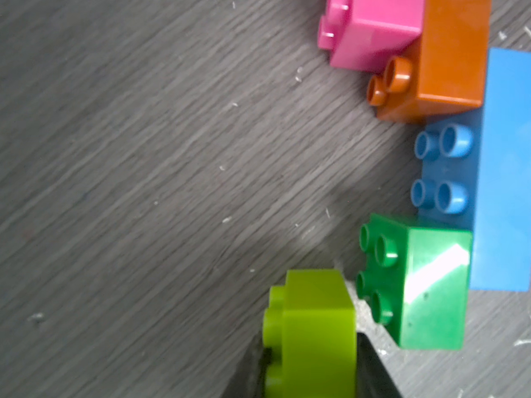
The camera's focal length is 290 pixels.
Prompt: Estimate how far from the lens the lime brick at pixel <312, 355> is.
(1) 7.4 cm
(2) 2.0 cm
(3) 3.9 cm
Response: 1

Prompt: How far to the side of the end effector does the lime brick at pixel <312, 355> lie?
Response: Right 0.2 cm.

